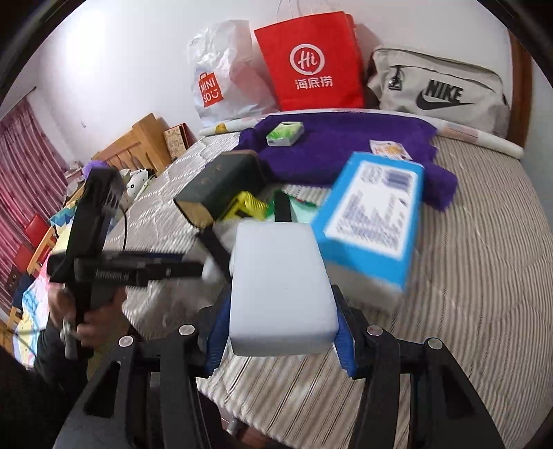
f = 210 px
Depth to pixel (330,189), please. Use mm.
292mm
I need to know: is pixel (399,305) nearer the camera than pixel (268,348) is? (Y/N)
N
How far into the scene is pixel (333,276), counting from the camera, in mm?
166mm
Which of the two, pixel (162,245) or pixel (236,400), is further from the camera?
Pixel (162,245)
